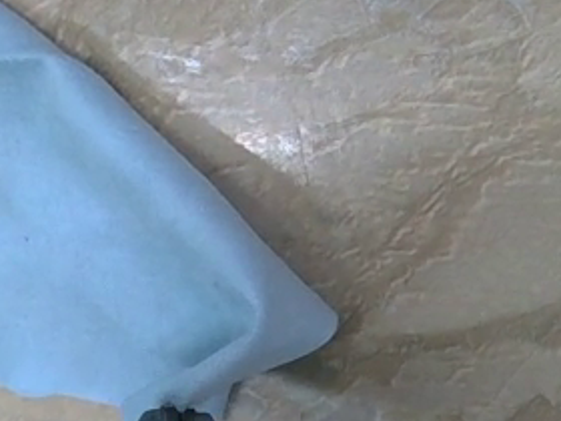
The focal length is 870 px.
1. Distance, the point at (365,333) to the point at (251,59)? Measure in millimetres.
Looks like 50 mm.
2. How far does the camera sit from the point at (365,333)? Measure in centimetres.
Its depth is about 15.2 cm.
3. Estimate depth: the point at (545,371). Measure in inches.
The point at (545,371) sits about 5.7 in away.
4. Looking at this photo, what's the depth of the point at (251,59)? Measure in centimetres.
14.1 cm.
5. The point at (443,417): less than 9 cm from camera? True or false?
False.
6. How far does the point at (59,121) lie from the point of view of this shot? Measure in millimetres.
Somewhere near 150 mm.
